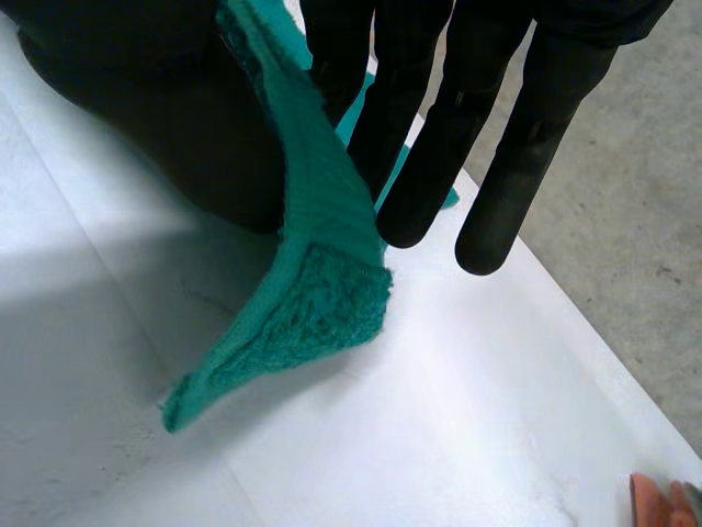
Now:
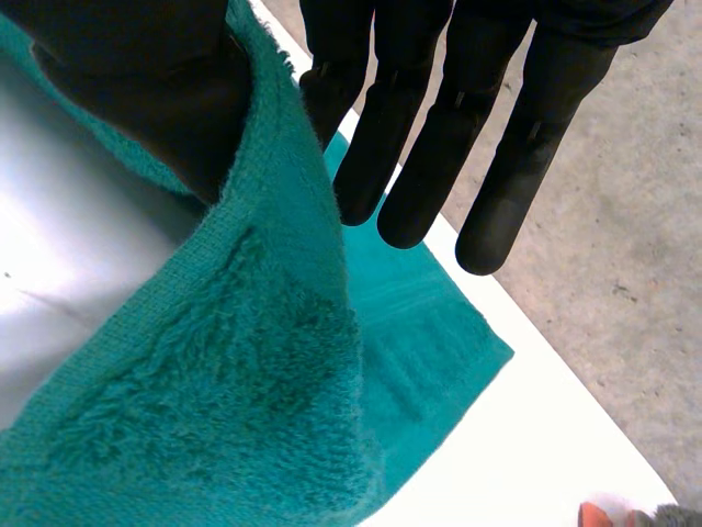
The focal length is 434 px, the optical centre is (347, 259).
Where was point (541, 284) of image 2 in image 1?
[583, 264]
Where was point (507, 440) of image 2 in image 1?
[565, 416]
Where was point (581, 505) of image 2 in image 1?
[631, 476]
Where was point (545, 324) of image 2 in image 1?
[585, 303]
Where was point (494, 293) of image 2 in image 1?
[538, 273]
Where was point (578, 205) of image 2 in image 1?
[625, 187]
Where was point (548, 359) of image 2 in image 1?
[590, 337]
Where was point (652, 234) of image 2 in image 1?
[701, 217]
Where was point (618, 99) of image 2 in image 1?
[674, 79]
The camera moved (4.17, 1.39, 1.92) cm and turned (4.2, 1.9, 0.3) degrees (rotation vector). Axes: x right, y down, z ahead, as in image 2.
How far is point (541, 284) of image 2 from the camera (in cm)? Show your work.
Same point in image 1: (583, 264)
Lens distortion: small
With the camera's turn undone = (583, 264) rotated by (-4.2, -1.9, -0.3) degrees = (566, 294)
Disparity in x = 566 − 541 = 25 px
Pixels from centre = 566 − 347 = 219 px
Depth = (focal length × move right − pixels from centre × move ahead) / disparity = (434 × 4.17 − 219 × 1.92) / 25 = (1809.78 − 420.48) / 25 = 1389.3 / 25 = 55.6 cm
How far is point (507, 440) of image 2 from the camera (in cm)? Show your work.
Same point in image 1: (565, 416)
Lens distortion: small
With the camera's turn undone = (565, 416) rotated by (-4.2, -1.9, -0.3) degrees = (554, 449)
Disparity in x = 554 − 507 = 47 px
Pixels from centre = 554 − 347 = 207 px
Depth = (focal length × move right − pixels from centre × move ahead) / disparity = (434 × 4.17 − 207 × 1.92) / 47 = (1809.78 − 397.44) / 47 = 1412.34 / 47 = 30.0 cm
